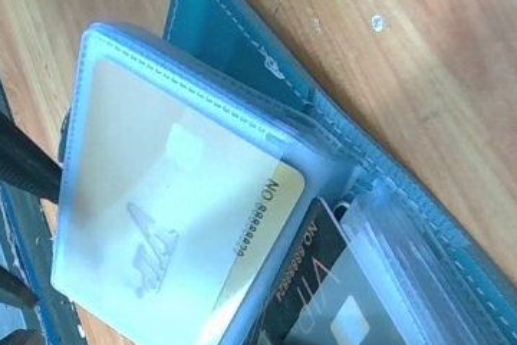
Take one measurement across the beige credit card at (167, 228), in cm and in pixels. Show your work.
Actual size ≈ 5.5 cm
Edges: (74, 174), (253, 278)
Apparent size = √((253 - 74)² + (278 - 174)²) = 207 px
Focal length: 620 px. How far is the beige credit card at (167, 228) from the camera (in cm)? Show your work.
Distance from the camera = focal length × actual size / apparent size = 620 × 5.5 / 207 = 16.5 cm
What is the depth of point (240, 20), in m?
0.140
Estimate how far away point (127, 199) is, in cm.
15.9
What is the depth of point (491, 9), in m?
0.095
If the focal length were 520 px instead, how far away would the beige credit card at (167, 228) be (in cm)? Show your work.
Distance from the camera = focal length × actual size / apparent size = 520 × 5.5 / 207 = 13.8 cm
